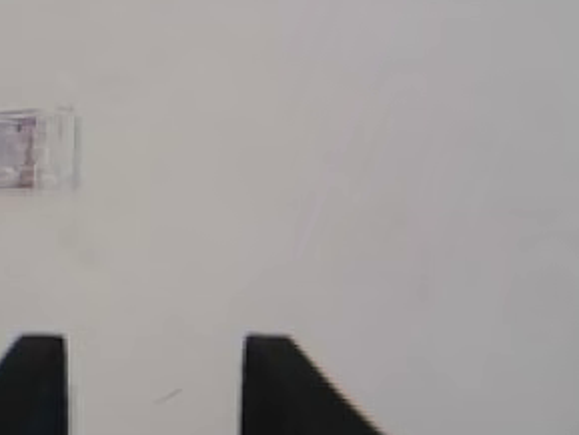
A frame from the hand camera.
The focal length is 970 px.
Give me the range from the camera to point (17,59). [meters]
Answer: Point (17,59) sits about 0.423 m away.
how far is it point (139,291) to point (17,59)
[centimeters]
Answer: They're about 13.3 cm apart.
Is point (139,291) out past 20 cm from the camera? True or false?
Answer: True
